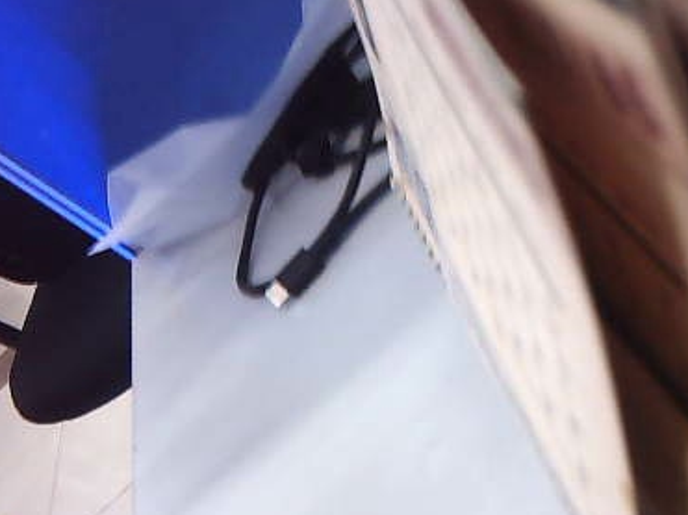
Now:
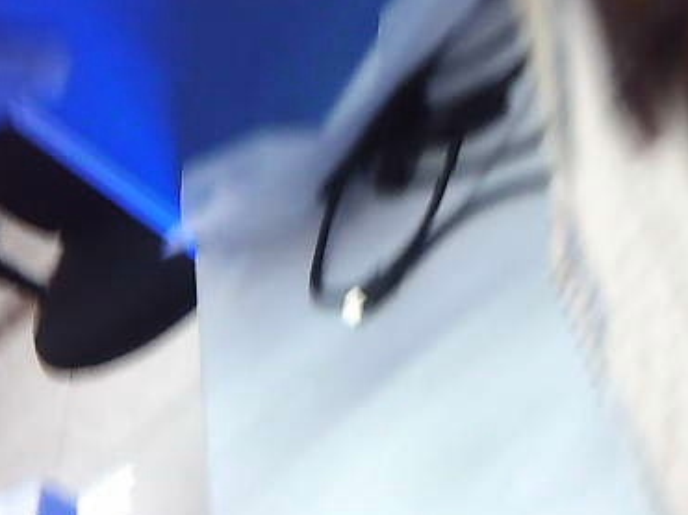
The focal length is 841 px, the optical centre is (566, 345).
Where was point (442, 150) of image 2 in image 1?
[360, 129]
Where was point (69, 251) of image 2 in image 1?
[39, 290]
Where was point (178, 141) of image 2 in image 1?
[102, 146]
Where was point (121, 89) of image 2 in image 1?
[36, 95]
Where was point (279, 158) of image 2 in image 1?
[199, 150]
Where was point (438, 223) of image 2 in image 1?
[357, 200]
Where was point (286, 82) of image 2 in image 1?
[209, 77]
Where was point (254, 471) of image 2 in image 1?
[181, 471]
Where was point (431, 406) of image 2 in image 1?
[353, 382]
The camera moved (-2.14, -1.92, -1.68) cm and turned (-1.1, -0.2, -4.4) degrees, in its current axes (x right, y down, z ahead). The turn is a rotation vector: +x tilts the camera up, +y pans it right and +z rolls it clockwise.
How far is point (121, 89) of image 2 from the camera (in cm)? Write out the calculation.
In image 1: (36, 95)
Lens distortion: small
With the camera's turn undone = (36, 95) rotated by (1.1, 0.2, 4.4) degrees = (58, 38)
Parallax in x = 58 − 121 = -63 px
Pixels from centre = 58 − 566 = -508 px
Depth = (focal length × move right − pixels from centre × move ahead) ÷ parallax = (841 × (-2.14) − (-508) × (-1.68)) ÷ (-63) = (-1799.74 − 853.44) ÷ (-63) = -2653.18 ÷ (-63) = 42.1 cm
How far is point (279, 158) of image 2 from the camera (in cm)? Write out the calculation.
In image 1: (199, 150)
Lens distortion: small
With the camera's turn undone = (199, 150) rotated by (1.1, 0.2, 4.4) degrees = (217, 106)
Parallax in x = 217 − 279 = -62 px
Pixels from centre = 217 − 566 = -349 px
Depth = (focal length × move right − pixels from centre × move ahead) ÷ parallax = (841 × (-2.14) − (-349) × (-1.68)) ÷ (-62) = (-1799.74 − 586.32) ÷ (-62) = -2386.06 ÷ (-62) = 38.5 cm
